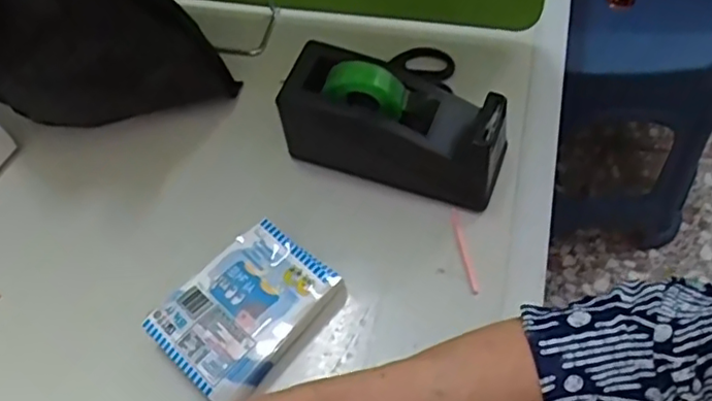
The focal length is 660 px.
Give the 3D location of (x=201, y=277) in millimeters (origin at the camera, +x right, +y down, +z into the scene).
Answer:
(-98, 49, 419)

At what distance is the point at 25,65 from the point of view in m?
0.43

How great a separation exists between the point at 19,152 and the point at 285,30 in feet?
0.76

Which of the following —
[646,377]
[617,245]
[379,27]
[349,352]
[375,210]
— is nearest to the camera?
[646,377]

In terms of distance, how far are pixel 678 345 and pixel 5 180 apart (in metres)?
0.47

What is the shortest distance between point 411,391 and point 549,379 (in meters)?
0.07

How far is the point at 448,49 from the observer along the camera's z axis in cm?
53.1

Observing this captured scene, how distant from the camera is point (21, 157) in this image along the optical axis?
0.51 m

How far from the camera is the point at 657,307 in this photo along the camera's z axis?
32.2 cm

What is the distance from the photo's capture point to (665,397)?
30.9 centimetres

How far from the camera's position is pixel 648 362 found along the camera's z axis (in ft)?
1.03

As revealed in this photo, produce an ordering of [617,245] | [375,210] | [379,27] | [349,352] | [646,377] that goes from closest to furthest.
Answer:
[646,377], [349,352], [375,210], [379,27], [617,245]

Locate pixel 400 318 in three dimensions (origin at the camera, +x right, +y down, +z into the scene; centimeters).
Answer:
(2.9, 7.7, 42.6)

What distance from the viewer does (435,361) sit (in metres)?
0.33

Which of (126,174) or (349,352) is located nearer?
(349,352)

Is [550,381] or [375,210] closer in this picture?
[550,381]

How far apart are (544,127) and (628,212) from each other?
720 millimetres

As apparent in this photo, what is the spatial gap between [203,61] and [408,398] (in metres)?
0.29

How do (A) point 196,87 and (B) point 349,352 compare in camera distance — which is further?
(A) point 196,87

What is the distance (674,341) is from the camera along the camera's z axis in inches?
11.98

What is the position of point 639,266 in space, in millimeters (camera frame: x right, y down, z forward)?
(486, 113, 1116)

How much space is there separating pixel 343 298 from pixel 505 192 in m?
0.14

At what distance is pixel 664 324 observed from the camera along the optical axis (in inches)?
12.16
